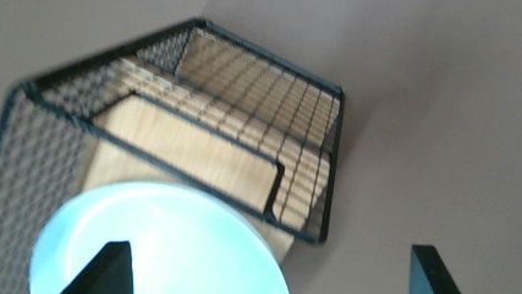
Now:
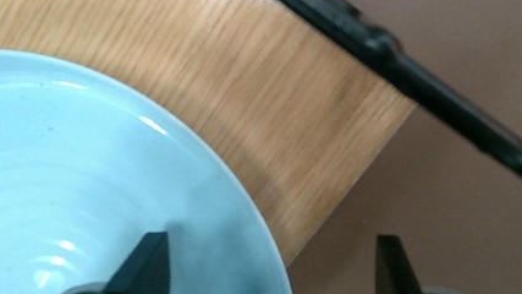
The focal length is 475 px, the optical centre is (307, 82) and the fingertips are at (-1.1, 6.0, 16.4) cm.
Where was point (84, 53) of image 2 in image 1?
[163, 170]
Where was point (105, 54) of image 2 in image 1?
[174, 168]
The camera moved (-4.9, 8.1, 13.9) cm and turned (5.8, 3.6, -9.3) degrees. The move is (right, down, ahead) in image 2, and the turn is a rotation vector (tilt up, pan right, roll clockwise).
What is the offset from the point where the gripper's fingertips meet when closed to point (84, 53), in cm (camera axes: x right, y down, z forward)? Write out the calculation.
Match in image 1: (163, 170)
Lens distortion: small
Without the rotation = (163, 170) rotated by (-5.8, -3.6, 9.3) degrees = (109, 195)
Parallax in y = 195 - 53 = 142 px
Pixels from centre = 195 - 82 = 113 px
Depth = (focal length * move down - pixels from centre * move ahead) / parallax = (475 * 8.1 - 113 * 13.9) / 142 = (3847.5 - 1570.7) / 142 = 2276.8 / 142 = 16.0 cm
Right of the camera = (x - centre x) * depth / focal length = (84 - 307) * 16.0 / 475 = -7.5 cm
Down from the camera = (y - centre y) * depth / focal length = (53 - 82) * 16.0 / 475 = -1.0 cm
Offset = (right, down, depth) - fingertips = (-7.5, -1.0, 16.0) - (-1.1, 6.0, 16.4) = (-6.4, -7.0, -0.4) cm
Between the fingers? no
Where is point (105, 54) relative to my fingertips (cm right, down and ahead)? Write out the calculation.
Match in image 1: (174, 168)
Lens distortion: small
Without the rotation = (174, 168) rotated by (-5.8, -3.6, 9.3) degrees = (121, 195)
Parallax in y = 195 - 54 = 141 px
Pixels from centre = 195 - 82 = 113 px
Depth = (focal length * move down - pixels from centre * move ahead) / parallax = (475 * 8.1 - 113 * 13.9) / 141 = (3847.5 - 1570.7) / 141 = 2276.8 / 141 = 16.1 cm
Right of the camera = (x - centre x) * depth / focal length = (105 - 307) * 16.1 / 475 = -6.8 cm
Down from the camera = (y - centre y) * depth / focal length = (54 - 82) * 16.1 / 475 = -0.9 cm
Offset = (right, down, depth) - fingertips = (-6.8, -0.9, 16.1) - (-1.1, 6.0, 16.4) = (-5.7, -6.9, -0.3) cm
Between the fingers? no
